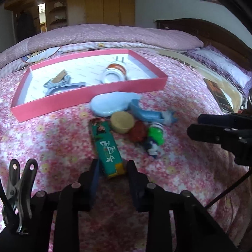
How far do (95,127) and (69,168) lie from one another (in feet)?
0.183

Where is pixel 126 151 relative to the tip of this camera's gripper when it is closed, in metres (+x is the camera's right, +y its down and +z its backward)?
(0.016, -0.013, -0.009)

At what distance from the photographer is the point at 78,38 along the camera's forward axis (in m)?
0.543

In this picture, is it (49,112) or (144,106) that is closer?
(49,112)

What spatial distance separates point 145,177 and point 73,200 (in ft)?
0.192

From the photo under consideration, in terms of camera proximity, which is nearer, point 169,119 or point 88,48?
point 169,119

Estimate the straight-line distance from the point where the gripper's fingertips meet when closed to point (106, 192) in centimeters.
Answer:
3.4

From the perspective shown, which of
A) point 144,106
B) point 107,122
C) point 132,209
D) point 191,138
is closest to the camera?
point 132,209

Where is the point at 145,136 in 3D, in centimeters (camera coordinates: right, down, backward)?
(2.3, 1.2, -13.6)

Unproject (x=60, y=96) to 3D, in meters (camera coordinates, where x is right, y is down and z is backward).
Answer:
(-0.088, -0.042, -0.142)

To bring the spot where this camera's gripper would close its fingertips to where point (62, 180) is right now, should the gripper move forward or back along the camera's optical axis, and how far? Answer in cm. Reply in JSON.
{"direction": "back", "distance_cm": 2.5}

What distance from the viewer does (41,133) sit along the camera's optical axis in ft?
0.427

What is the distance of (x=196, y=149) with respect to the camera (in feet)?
0.508

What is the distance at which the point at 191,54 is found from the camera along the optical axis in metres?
0.932

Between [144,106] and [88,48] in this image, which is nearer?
[144,106]

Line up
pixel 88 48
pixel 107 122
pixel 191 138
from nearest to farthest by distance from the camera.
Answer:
1. pixel 191 138
2. pixel 107 122
3. pixel 88 48

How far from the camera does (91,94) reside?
0.166 metres

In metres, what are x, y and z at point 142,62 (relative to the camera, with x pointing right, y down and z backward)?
(0.046, -0.158, -0.267)

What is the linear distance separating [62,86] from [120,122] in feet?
0.382

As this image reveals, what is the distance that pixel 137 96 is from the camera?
0.183 metres

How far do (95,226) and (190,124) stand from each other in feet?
0.665

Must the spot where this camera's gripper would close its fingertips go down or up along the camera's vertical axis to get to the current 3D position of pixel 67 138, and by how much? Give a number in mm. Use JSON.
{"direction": "up", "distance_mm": 26}

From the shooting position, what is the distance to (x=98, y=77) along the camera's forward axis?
22.7cm

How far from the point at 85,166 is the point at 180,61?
74.7 cm

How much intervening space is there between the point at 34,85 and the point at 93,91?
0.521 feet

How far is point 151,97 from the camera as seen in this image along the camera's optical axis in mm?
208

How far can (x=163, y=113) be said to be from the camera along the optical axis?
16.7cm
